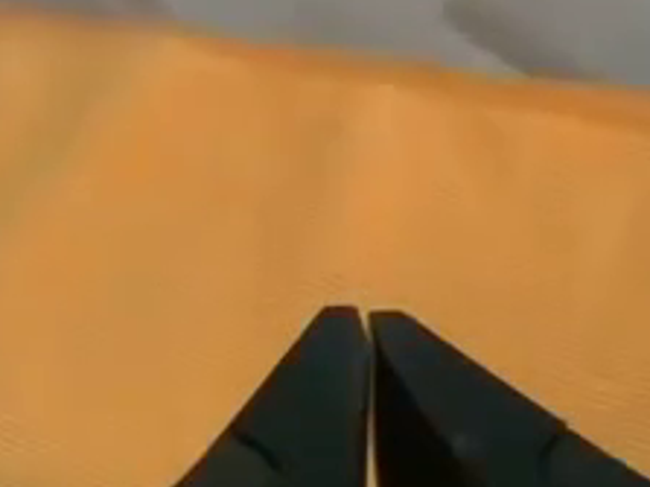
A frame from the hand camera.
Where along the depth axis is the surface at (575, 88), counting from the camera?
10.0in

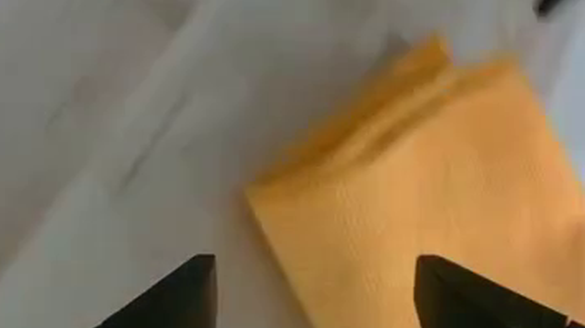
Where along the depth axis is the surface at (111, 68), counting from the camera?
5.5in

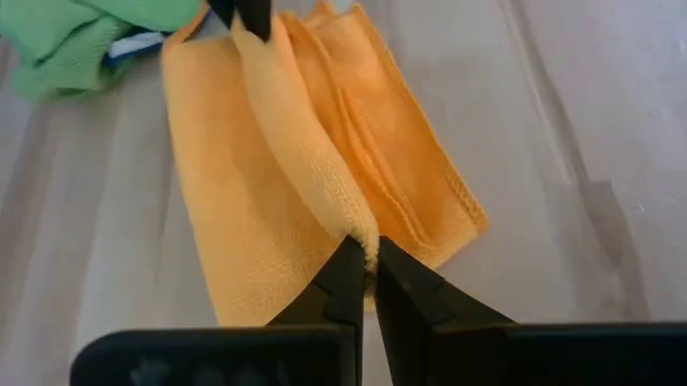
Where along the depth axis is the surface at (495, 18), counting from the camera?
6.6in

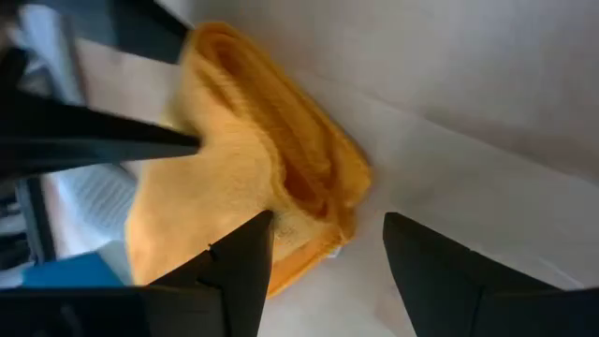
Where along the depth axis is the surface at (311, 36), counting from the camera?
4.5in

